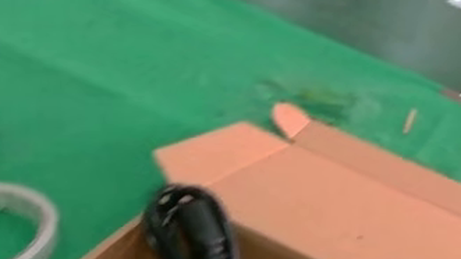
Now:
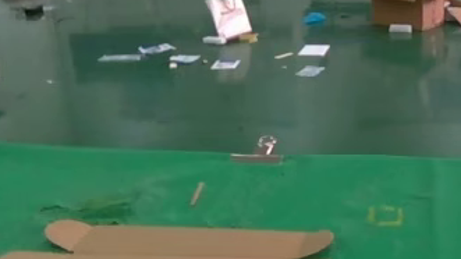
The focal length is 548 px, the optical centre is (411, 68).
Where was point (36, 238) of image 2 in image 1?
[260, 113]
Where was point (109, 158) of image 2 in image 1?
[322, 47]
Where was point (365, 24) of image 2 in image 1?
out of view
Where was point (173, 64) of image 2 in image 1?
out of view
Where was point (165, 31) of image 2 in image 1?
out of view
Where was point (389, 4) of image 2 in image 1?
out of view
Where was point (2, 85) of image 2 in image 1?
out of view
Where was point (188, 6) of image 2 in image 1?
out of view
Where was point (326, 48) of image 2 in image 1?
out of view
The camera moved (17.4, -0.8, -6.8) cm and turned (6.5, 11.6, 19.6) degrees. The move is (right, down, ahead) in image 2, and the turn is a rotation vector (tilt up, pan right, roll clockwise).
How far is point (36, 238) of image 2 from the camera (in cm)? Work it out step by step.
Same point in image 1: (260, 113)
Lens distortion: too large to triangulate
Depth ≈ 58.3 cm
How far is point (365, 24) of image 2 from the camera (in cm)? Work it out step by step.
Same point in image 1: out of view, so can't triangulate
Depth ≈ 485.0 cm
